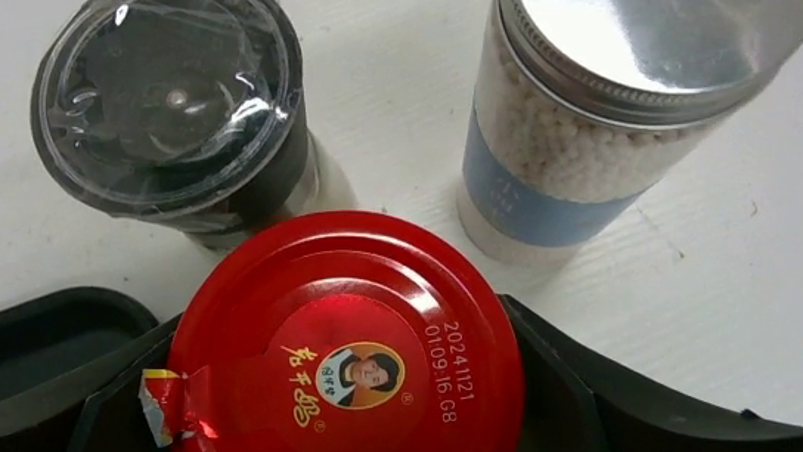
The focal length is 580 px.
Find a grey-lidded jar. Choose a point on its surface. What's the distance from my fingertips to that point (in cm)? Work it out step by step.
Where the fingertips would meet: at (356, 311), depth ~ 14.9 cm
Grey-lidded jar: at (169, 96), depth ~ 12.7 cm
Forward = object depth - fingertip depth = 12.7 - 14.9 = -2.2 cm
Right of the fingertips ~ -4.1 cm
Down from the fingertips ~ -5.0 cm
Distance = sqrt(forward**2 + right**2 + down**2) = sqrt((-2.2)**2 + (-4.1)**2 + (-5.0)**2) = 6.8 cm
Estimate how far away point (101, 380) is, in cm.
9.2
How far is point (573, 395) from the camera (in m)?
0.09
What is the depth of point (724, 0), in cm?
10.3
